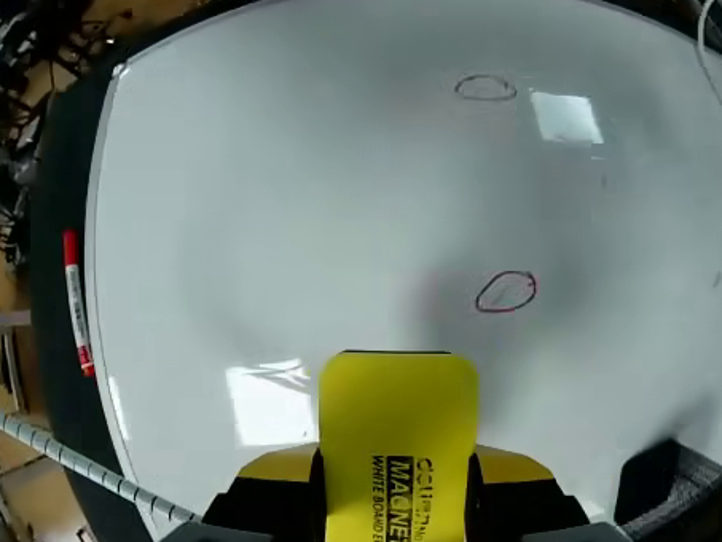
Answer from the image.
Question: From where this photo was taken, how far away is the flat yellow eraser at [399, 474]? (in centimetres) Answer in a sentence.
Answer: The picture puts the flat yellow eraser at [399, 474] at a depth of 8.2 centimeters.

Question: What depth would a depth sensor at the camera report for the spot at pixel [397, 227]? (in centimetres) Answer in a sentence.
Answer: Along the camera's viewing axis, the spot at pixel [397, 227] is 21.6 centimeters out.

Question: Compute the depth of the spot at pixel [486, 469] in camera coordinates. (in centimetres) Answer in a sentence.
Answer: The range from the camera to the spot at pixel [486, 469] is 7.4 centimeters.

